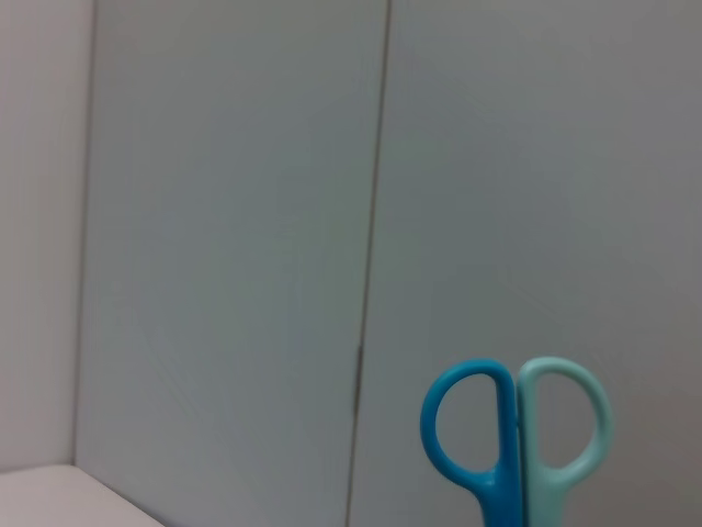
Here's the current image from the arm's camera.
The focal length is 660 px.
Prompt: quick check: point column 299, row 402 or point column 627, row 42 closer to cam? Reply in plain English.
Response: Point column 627, row 42, I think.

Prompt: Give me the depth of point column 486, row 271. Reply in plain English.
Response: Estimated at 38.5 cm.

Prompt: So how far away from us is point column 608, row 40 in this picture? Reply in plain English.
Response: 33.8 cm from the camera.

Prompt: Which sits closer to the camera, point column 566, row 184 or point column 392, row 460, in this frame? Reply in plain English.
Response: Point column 566, row 184 is nearer the lens.

Prompt: How far is point column 627, row 42 from point column 299, row 402? Reply in plain English.
Response: It's about 32.1 cm.

Prompt: I want to know how far point column 486, row 271 is from point column 566, row 184. Reply in plain English.
Response: Just about 6.7 cm.

Prompt: Is it more than 50 cm from the camera to point column 489, row 222?
Response: No

Prompt: Work out how far point column 608, row 40 is from point column 489, row 222. Reply in plain English.
Response: Around 11.2 cm, point to point.

